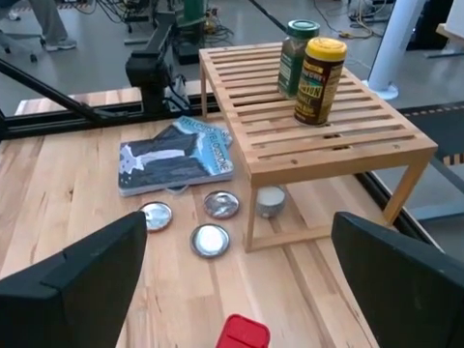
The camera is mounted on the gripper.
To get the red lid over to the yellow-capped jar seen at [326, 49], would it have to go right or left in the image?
Right.
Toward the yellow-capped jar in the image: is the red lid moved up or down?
Up.
